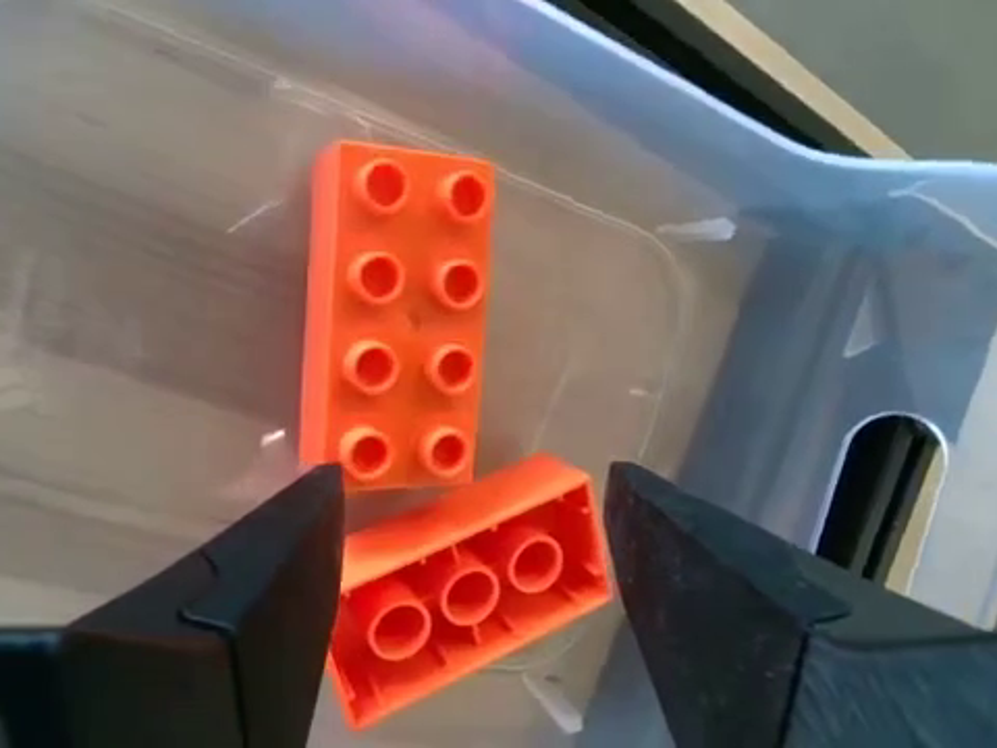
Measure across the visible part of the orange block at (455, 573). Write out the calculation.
True size ≈ 3.6 cm
Edges: (423, 509), (498, 657)
Apparent size = sqrt((498 - 423)^2 + (657 - 509)^2) = 166 px
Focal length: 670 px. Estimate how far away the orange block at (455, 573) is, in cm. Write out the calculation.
Depth = focal length * true size / apparent size = 670 * 3.6 / 166 = 14.5 cm
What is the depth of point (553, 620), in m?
0.149
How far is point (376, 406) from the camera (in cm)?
12.8
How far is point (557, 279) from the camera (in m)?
0.171
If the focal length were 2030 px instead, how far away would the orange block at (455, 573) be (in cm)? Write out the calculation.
Depth = focal length * true size / apparent size = 2030 * 3.6 / 166 = 44.0 cm
